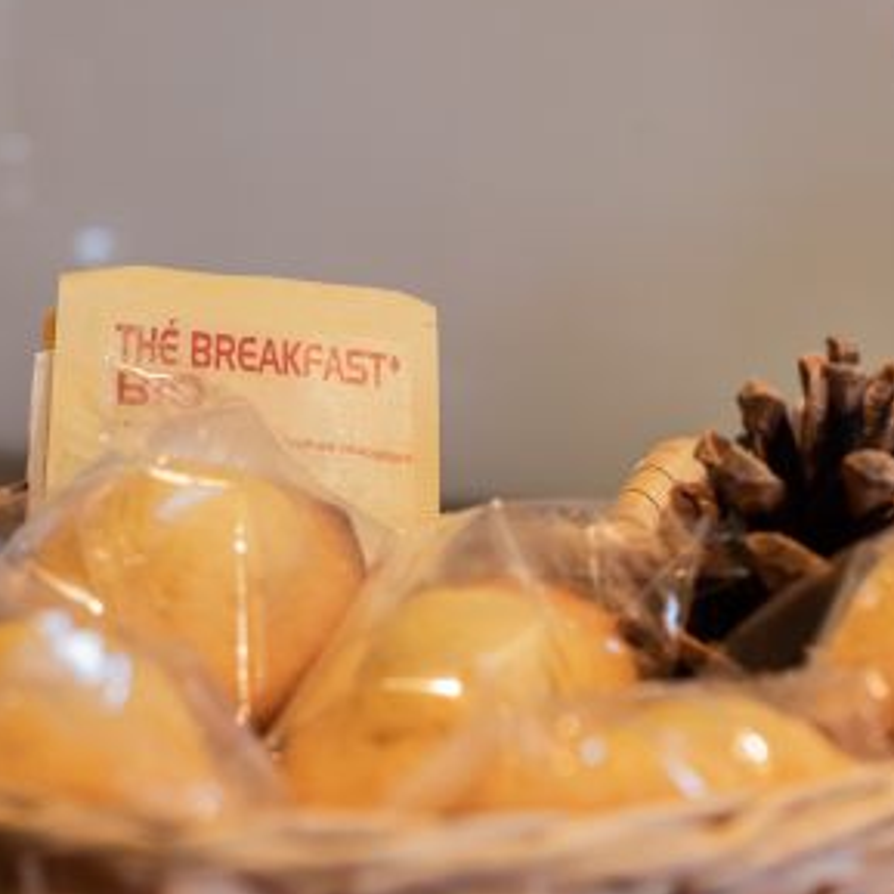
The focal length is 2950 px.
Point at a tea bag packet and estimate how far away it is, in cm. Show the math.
Position in the image: (258, 360)
Endpoints: (47, 348), (437, 403)
Size in pixels = √((437 - 47)² + (403 - 348)²) = 394 px
Physical size ≈ 6.7 cm
Distance from the camera = focal length · physical size / size in pixels = 2950 · 6.7 / 394 = 50.2 cm
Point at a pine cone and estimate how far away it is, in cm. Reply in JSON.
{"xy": [808, 481], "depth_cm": 45.7}
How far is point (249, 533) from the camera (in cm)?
42.8
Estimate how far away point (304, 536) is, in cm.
43.5
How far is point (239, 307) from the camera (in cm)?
49.9
